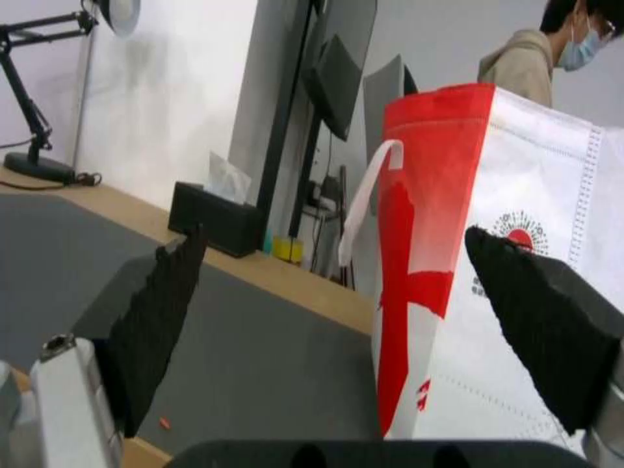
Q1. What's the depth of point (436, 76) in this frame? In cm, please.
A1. 269.9 cm.

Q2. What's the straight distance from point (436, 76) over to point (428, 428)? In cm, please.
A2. 287.0 cm.

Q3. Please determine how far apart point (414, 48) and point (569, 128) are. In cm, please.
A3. 282.7 cm.

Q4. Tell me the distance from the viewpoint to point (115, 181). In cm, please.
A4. 101.4 cm.

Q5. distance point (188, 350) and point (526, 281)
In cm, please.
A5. 37.8 cm.

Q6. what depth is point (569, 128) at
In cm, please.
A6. 25.0 cm.

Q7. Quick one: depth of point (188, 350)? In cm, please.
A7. 38.7 cm.

